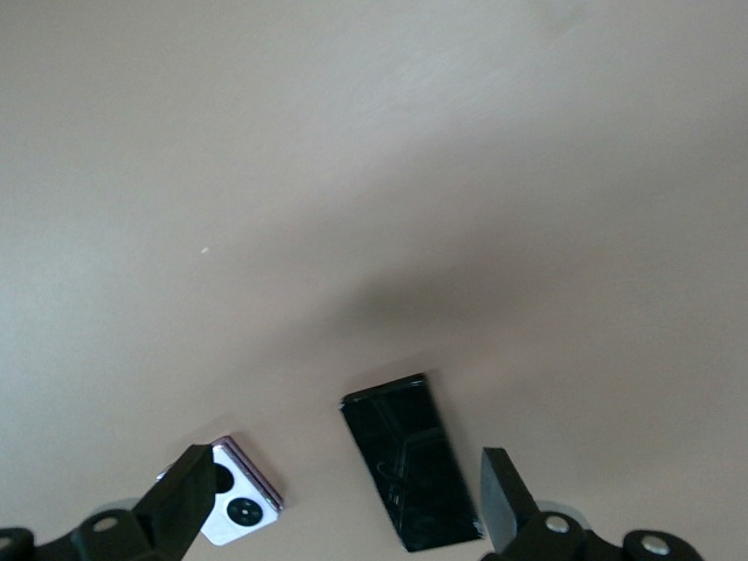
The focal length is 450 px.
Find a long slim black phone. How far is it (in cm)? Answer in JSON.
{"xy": [411, 462], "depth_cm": 35.6}
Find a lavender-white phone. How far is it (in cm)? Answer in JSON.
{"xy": [239, 506], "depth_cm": 38.0}
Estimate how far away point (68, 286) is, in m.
0.341
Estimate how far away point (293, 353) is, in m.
0.345
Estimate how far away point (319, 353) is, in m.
0.343
